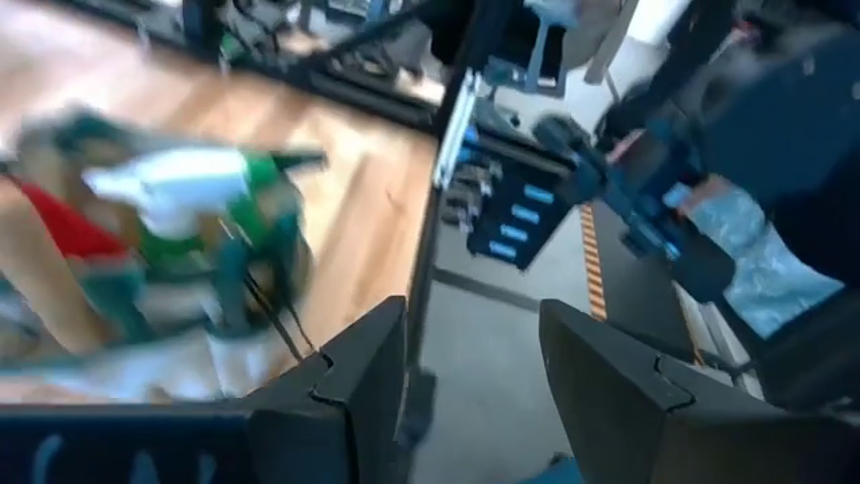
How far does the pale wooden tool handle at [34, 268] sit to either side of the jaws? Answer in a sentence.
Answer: With respect to the gripper tips, the lateral displacement of the pale wooden tool handle at [34, 268] is 7.0 inches to the left.
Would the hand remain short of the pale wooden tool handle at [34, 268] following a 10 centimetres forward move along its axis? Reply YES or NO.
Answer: NO
